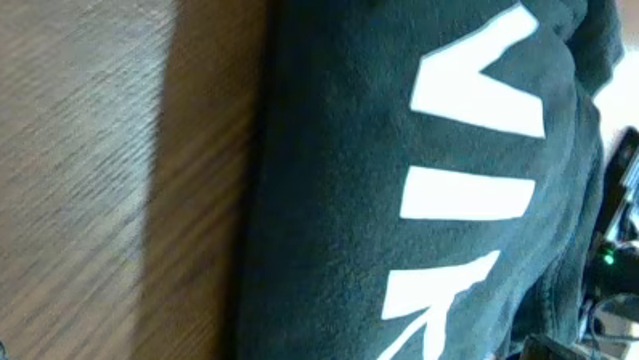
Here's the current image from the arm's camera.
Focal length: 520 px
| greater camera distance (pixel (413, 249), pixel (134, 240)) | pixel (413, 249) |
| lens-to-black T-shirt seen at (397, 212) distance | 15 centimetres |
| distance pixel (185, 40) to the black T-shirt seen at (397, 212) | 7 centimetres |
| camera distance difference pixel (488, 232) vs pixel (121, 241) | 7 centimetres |
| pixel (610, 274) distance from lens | 50 centimetres |
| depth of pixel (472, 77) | 16 centimetres |
